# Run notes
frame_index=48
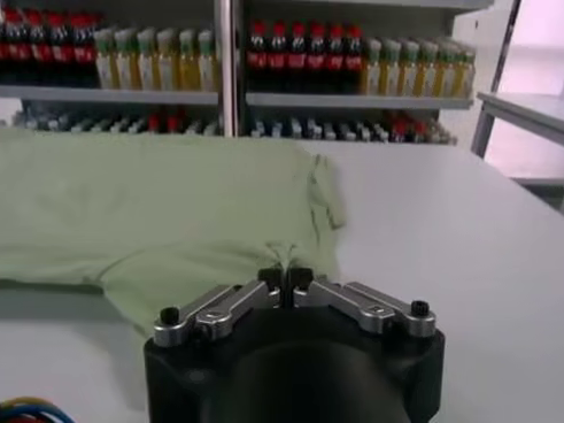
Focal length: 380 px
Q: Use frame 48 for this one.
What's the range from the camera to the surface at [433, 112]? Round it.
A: approx. 176 cm
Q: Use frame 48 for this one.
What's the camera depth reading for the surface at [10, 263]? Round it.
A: approx. 33 cm
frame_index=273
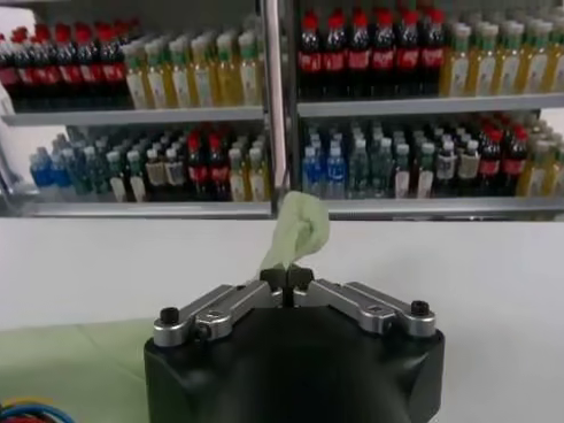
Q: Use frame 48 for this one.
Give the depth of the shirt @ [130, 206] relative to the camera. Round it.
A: approx. 43 cm
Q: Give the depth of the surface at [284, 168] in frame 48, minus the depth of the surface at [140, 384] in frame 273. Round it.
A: 28 cm
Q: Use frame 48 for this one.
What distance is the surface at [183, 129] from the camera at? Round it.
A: approx. 151 cm
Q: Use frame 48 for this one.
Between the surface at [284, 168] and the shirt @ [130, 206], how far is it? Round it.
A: approx. 21 cm
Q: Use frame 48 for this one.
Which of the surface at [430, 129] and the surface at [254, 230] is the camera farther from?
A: the surface at [430, 129]
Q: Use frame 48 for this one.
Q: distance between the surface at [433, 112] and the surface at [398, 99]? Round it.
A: approx. 43 cm
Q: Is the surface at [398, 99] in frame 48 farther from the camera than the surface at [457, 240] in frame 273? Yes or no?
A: yes
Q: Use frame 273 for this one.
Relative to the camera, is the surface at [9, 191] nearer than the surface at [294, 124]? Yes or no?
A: no
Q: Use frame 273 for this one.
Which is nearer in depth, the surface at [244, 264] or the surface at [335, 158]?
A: the surface at [244, 264]
